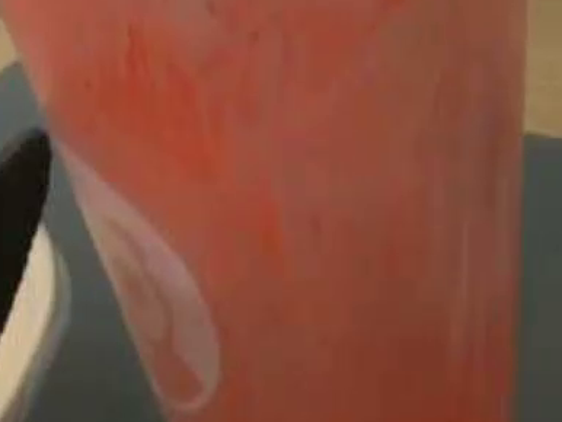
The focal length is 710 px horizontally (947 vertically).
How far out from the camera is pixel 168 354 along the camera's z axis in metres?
0.105

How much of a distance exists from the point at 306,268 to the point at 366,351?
0.014 m

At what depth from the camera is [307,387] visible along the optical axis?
0.322 ft

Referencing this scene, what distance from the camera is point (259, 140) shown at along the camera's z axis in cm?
7.9

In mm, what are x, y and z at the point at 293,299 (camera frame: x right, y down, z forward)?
(2, 8, 90)

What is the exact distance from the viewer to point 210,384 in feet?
0.337

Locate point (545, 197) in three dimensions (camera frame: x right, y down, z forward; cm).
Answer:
(11.1, -0.5, 29.6)

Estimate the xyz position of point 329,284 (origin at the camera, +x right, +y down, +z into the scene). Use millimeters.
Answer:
(6, 7, 89)

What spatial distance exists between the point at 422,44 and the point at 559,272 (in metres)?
0.209

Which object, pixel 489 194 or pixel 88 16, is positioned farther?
pixel 489 194

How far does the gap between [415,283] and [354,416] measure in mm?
18

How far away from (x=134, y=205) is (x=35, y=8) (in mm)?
22

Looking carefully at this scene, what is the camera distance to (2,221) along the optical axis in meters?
0.108

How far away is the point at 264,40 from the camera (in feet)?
0.240

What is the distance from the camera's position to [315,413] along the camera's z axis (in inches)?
3.97

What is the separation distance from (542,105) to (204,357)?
28.4cm

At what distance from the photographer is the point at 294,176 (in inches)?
3.20

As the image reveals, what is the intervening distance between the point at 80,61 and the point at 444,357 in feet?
0.194

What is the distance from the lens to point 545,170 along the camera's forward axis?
0.307 metres
